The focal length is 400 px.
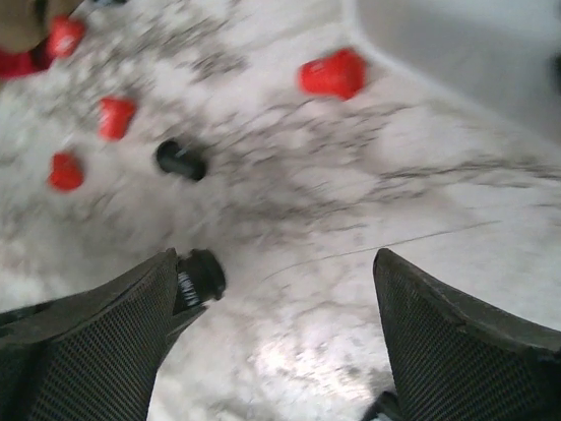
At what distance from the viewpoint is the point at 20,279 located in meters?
0.55

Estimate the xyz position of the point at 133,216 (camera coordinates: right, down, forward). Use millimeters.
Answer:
(-160, 6, 434)

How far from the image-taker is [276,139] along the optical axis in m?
0.34

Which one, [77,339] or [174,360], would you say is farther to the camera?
[174,360]

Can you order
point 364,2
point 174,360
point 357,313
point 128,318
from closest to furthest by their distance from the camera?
point 128,318 → point 364,2 → point 357,313 → point 174,360

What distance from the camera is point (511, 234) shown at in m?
0.25

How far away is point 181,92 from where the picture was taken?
0.41 metres

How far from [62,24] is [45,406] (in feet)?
1.75

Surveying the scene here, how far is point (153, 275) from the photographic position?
0.389 feet

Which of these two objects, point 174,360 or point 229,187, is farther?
point 174,360

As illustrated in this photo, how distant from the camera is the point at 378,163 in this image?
11.70 inches

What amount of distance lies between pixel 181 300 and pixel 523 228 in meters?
0.21

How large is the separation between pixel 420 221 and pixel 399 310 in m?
0.18

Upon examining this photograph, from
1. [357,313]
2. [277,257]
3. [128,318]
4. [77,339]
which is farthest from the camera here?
[277,257]

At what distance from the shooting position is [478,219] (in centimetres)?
26.1

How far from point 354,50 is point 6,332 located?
11.76 inches

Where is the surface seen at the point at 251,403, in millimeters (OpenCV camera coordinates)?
(-25, 168, 345)

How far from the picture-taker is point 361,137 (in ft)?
1.00

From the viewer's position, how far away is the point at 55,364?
6.7 centimetres

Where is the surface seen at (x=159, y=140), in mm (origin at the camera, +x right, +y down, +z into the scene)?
(-127, -73, 418)

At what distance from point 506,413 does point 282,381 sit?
0.956 ft

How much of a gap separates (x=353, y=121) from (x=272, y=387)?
0.751 ft

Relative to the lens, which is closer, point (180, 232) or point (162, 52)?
point (180, 232)
